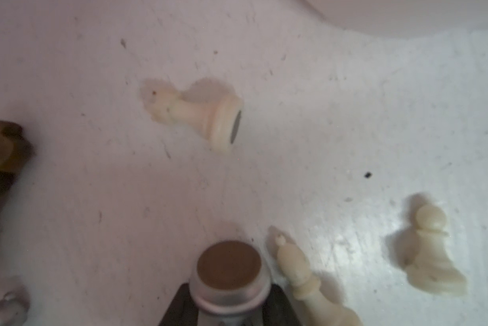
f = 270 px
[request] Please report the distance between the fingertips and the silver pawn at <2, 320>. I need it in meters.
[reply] 0.081m away.
